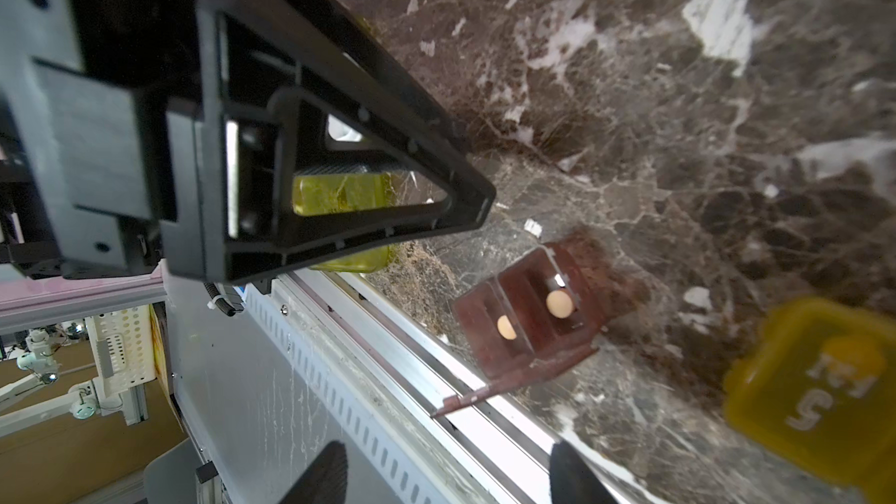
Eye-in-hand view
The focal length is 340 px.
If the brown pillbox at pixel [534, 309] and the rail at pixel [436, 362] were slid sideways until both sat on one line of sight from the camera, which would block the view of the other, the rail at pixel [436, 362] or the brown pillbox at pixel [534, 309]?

the brown pillbox

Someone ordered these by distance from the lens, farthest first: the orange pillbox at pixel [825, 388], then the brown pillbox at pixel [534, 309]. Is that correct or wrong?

wrong

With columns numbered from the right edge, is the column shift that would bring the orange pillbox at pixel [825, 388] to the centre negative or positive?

positive

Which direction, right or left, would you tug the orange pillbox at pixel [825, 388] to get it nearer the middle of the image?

left

